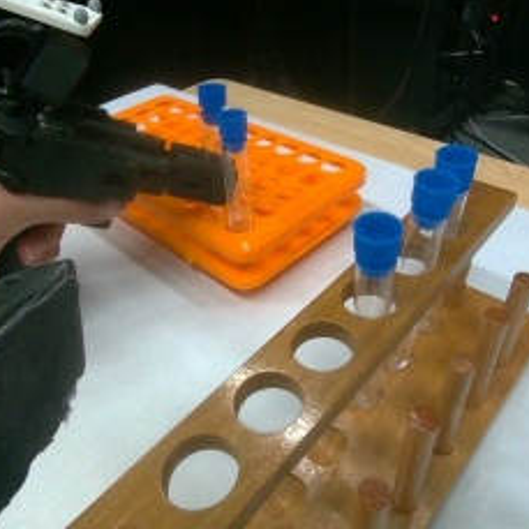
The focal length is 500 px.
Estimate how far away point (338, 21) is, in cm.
155.5
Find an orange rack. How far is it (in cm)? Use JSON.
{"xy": [306, 179], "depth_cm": 34.7}
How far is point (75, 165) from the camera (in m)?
0.247
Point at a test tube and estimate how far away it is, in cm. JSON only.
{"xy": [232, 118], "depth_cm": 26.1}
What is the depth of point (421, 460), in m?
0.174
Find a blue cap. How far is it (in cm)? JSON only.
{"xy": [377, 229], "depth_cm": 17.0}
